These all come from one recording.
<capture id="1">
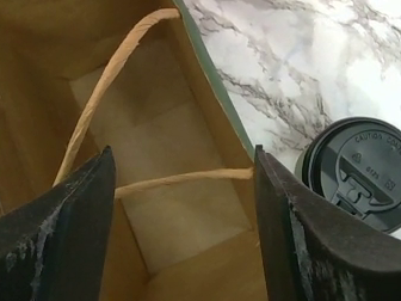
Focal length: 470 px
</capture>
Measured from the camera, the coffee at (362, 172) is 34.5 cm away.
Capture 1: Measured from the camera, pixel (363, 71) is 46.5 cm away.
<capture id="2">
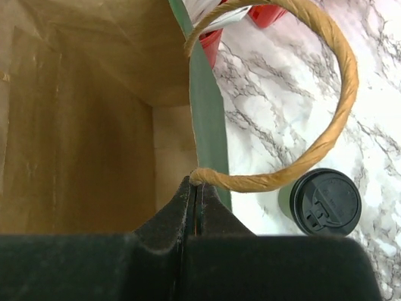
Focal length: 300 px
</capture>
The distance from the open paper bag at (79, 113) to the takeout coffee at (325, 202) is 28.7 cm.
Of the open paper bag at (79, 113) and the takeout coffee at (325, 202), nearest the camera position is the open paper bag.
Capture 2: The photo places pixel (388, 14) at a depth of 50.7 cm.
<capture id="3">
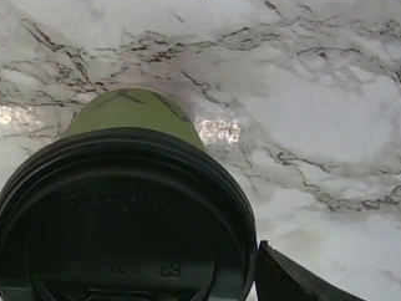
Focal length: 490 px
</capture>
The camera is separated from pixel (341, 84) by 25.6 cm.
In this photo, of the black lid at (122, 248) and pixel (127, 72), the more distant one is pixel (127, 72).
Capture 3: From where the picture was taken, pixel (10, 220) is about 14.0 cm away.
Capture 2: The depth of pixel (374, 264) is 46.8 cm.
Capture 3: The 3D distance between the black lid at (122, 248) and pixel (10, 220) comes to 3.5 cm.
